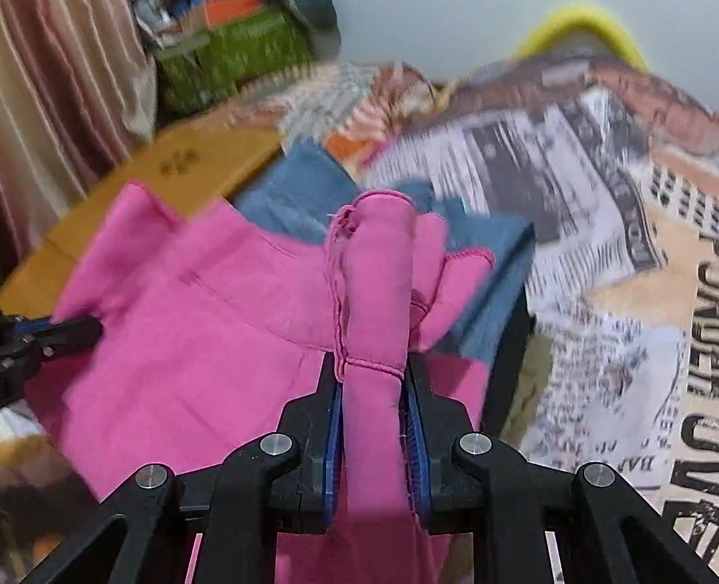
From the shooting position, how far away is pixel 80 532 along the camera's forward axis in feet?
0.164

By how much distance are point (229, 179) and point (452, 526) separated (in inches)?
21.91

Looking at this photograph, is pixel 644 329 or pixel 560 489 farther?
pixel 644 329

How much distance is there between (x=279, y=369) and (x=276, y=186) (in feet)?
0.488

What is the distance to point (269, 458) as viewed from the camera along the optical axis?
2.94 inches

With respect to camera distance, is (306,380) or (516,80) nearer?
(306,380)

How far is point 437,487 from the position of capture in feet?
0.231

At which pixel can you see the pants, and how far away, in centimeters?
(224, 332), 19.1 centimeters

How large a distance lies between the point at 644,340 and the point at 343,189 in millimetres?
244

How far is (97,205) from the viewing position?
1.910 ft

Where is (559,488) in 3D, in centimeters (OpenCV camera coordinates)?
(4.0, 4.0, 6.7)

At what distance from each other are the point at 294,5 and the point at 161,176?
1001mm

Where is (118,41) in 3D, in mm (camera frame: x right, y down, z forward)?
(-925, -927, 1107)

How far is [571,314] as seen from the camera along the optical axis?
0.903ft

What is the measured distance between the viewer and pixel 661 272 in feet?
0.868

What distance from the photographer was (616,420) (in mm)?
194

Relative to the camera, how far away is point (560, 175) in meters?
0.333

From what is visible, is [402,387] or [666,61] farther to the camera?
[666,61]
